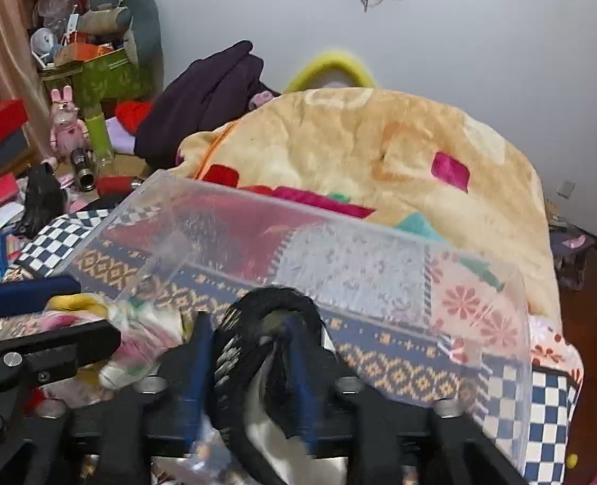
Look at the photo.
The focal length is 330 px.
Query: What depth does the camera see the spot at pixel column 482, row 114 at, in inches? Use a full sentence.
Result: The camera is separated from the spot at pixel column 482, row 114 by 47.6 inches.
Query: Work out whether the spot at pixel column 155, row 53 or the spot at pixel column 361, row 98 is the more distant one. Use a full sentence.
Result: Comparing how far the spot at pixel column 155, row 53 and the spot at pixel column 361, row 98 are from the camera, the farther is the spot at pixel column 155, row 53.
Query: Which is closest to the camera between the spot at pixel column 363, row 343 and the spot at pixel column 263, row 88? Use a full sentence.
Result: Depth-wise, of the spot at pixel column 363, row 343 and the spot at pixel column 263, row 88, the nearer is the spot at pixel column 363, row 343.
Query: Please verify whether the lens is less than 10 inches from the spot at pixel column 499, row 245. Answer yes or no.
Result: no
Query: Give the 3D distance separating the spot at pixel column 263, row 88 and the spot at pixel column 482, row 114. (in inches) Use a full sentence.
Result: The 3D distance between the spot at pixel column 263, row 88 and the spot at pixel column 482, row 114 comes to 39.1 inches.
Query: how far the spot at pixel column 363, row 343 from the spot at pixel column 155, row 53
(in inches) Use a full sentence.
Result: As the crow flies, the spot at pixel column 363, row 343 to the spot at pixel column 155, row 53 is 66.7 inches.
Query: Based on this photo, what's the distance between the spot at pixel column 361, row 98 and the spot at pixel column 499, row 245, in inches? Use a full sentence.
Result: A string stretched from the spot at pixel column 361, row 98 to the spot at pixel column 499, row 245 would measure 16.3 inches.
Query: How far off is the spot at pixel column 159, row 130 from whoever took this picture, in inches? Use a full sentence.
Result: The depth of the spot at pixel column 159, row 130 is 27.9 inches.
